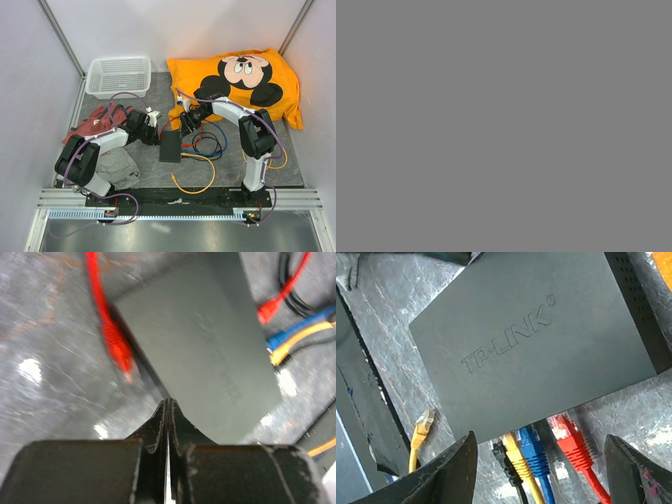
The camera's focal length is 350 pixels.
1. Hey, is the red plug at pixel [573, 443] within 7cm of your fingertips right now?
yes
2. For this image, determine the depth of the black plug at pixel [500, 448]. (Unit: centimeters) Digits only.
24.0
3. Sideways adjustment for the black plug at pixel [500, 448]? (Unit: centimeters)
left 2.9
